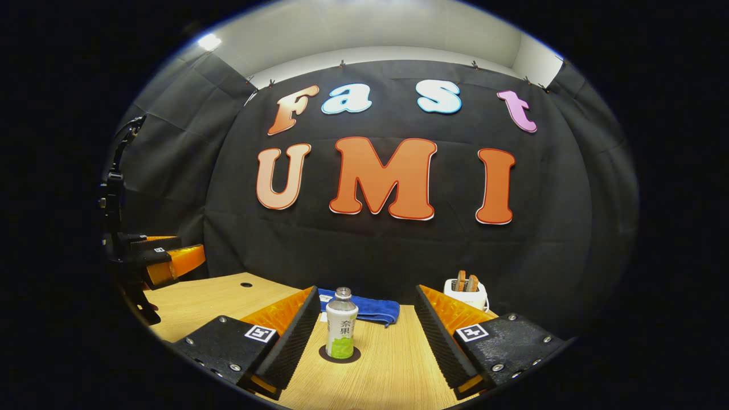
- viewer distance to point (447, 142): 570 mm
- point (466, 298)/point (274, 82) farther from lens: point (274, 82)
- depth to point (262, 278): 700 mm
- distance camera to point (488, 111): 541 mm
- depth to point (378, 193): 599 mm
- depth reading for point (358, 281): 613 mm
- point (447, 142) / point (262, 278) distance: 1016 mm
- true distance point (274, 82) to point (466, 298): 1658 mm
